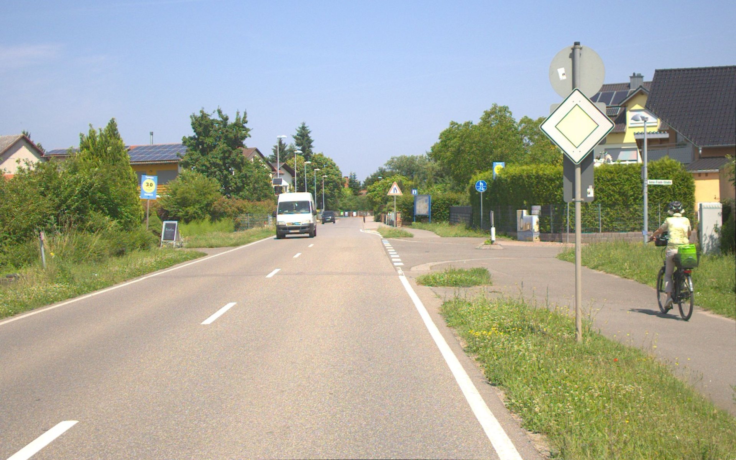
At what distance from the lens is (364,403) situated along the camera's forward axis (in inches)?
408

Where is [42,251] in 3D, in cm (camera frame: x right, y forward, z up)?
(-788, 3207, -62)

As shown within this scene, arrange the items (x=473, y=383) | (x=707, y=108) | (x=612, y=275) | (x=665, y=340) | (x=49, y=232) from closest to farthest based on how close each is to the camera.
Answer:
(x=473, y=383)
(x=665, y=340)
(x=612, y=275)
(x=49, y=232)
(x=707, y=108)

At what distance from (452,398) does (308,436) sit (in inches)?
85.9

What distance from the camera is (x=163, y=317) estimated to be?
18.8 m

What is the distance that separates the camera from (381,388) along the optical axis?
1118 cm

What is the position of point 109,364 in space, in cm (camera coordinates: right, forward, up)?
(-257, 1317, -139)

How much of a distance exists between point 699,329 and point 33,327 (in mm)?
9389

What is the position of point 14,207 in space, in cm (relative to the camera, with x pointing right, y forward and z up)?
(-856, 3203, 43)

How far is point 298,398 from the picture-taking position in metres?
10.6

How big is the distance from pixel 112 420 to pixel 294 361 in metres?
3.83

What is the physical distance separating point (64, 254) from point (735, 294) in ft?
53.1

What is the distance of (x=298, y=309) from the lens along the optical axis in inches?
795

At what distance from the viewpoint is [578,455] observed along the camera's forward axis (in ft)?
25.5

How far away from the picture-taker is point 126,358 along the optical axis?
44.8ft

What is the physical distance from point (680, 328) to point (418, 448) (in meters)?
11.2

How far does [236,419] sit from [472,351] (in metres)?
5.21

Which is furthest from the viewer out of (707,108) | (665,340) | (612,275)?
(707,108)

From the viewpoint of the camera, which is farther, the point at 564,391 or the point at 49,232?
the point at 49,232

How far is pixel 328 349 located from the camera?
47.5 ft

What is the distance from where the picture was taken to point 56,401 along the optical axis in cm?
1070

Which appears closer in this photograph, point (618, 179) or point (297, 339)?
point (297, 339)

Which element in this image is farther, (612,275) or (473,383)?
(612,275)
